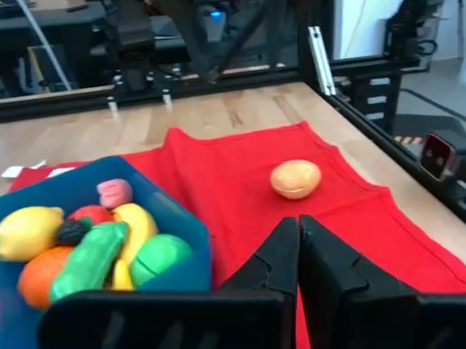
### Is the separation between the tupperware at pixel x=92, y=254 and the tool tip below 10 cm?
No

